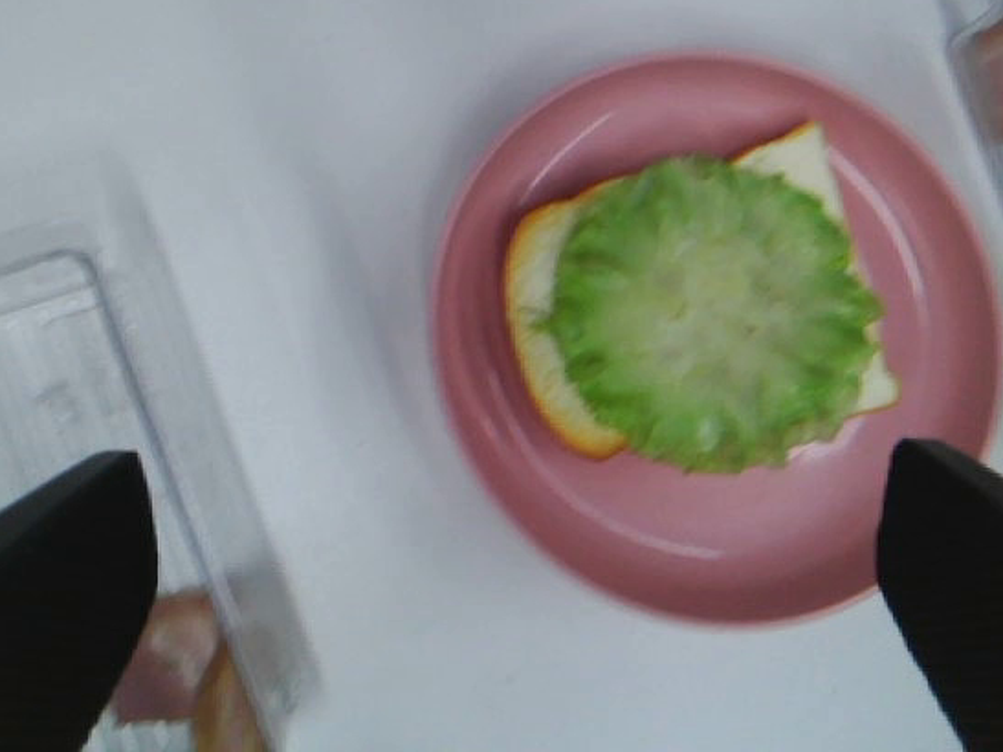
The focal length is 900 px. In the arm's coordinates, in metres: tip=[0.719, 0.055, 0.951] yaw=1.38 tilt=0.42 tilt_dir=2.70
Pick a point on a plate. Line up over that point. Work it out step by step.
Plate: pixel (754, 545)
Going straight down, the gripper lands at: (441, 386)
Offset right in the picture ≈ 0.118 m
Offset up in the picture ≈ -0.059 m
Picture right, in the arm's axes = (cos(yaw), sin(yaw)) = (cos(1.38), sin(1.38)) = (0.190, 0.982)
Picture up, in the arm's axes = (-sin(yaw), cos(yaw)) = (-0.982, 0.190)
Move = offset right × picture right + offset up × picture up = 0.118 × (0.190, 0.982) + (-0.059) × (-0.982, 0.190) = (0.080, 0.105) m
Target = tip + move = (0.719, 0.055) + (0.080, 0.105) = (0.799, 0.160) m
Length of the move = √(0.080² + 0.105²) = 0.132 m
Lined up to begin with (within 0.02 m)? 0.132 ≥ 0.02, so no
